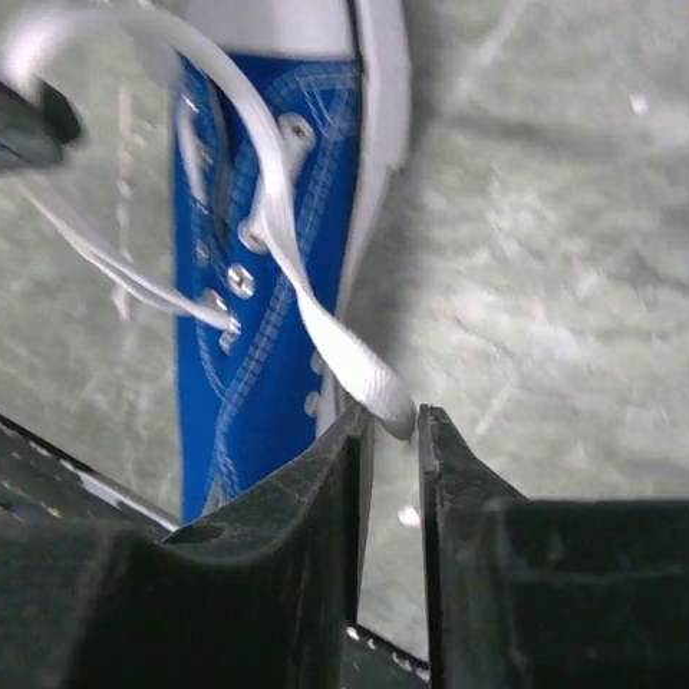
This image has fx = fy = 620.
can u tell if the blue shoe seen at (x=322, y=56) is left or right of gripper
left
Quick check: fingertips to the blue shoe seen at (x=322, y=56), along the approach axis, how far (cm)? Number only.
9.8
